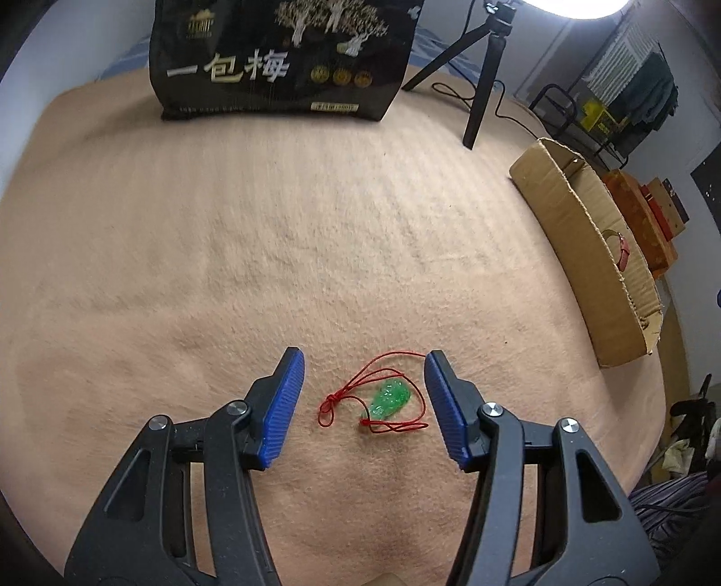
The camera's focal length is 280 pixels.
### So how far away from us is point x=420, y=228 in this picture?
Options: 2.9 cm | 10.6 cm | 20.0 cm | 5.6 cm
20.0 cm

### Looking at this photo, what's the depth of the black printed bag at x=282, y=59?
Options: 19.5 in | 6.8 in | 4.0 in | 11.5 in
6.8 in

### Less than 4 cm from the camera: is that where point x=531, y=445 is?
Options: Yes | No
No

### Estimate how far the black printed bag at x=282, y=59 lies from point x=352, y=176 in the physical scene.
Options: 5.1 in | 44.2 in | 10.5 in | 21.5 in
5.1 in

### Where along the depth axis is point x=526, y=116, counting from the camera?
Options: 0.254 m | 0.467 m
0.467 m

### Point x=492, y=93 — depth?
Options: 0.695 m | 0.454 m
0.454 m

